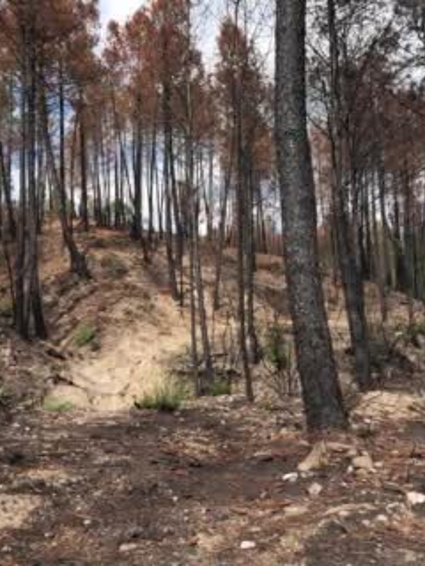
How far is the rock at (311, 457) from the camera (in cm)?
393.7
